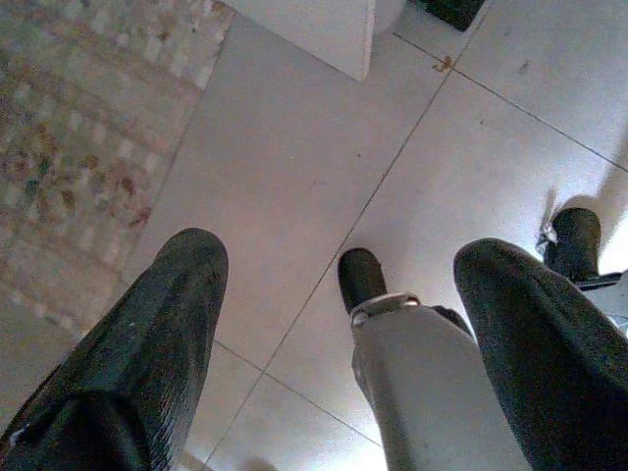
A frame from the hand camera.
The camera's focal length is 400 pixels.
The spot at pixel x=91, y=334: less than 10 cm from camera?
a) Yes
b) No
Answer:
a)
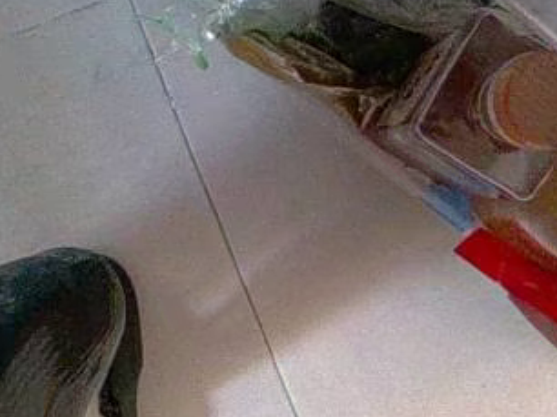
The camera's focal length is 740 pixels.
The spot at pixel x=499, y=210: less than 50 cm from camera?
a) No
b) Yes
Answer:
b)
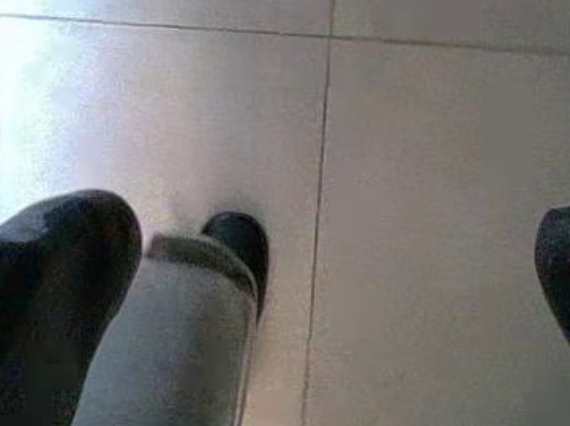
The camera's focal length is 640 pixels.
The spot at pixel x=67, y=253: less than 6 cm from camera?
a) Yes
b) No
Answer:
b)
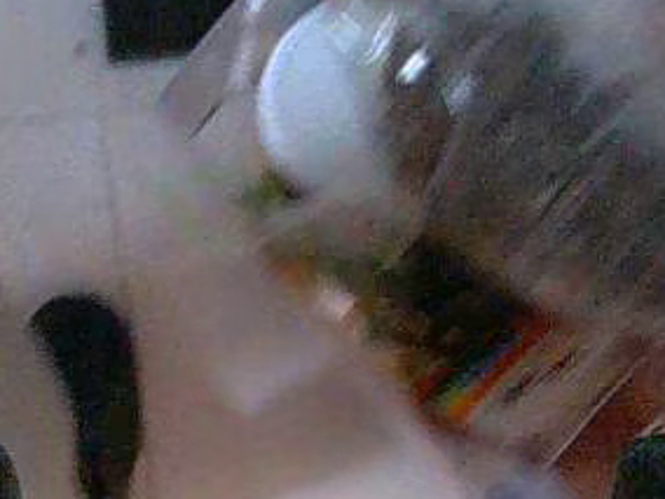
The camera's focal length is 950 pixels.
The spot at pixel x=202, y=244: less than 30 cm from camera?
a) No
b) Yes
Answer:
a)
